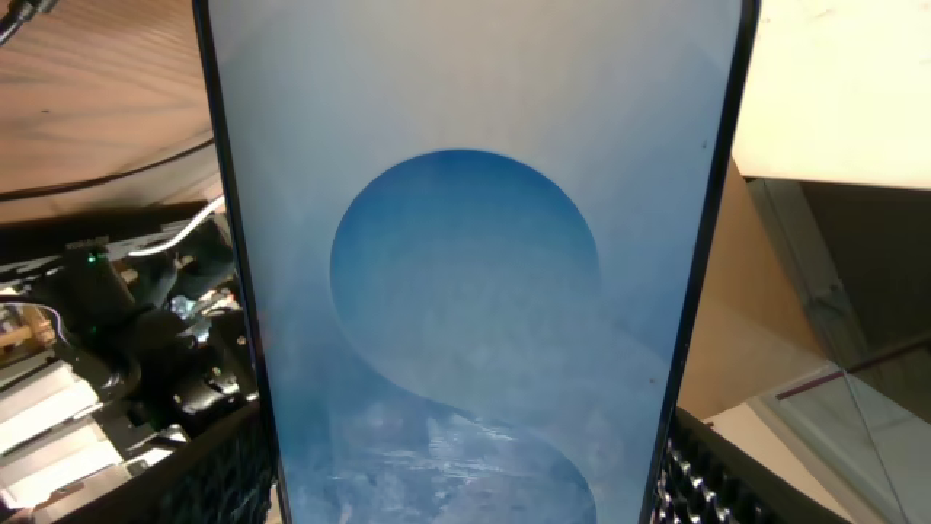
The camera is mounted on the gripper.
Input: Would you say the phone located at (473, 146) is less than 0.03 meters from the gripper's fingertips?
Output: no
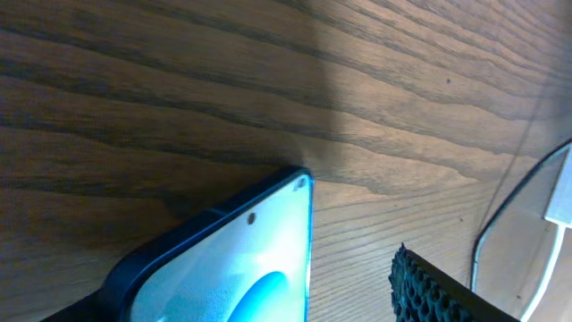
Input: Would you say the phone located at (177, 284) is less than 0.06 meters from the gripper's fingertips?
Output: yes
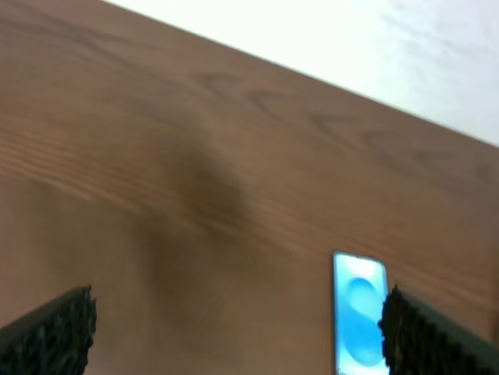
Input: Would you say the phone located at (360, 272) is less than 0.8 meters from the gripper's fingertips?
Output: yes
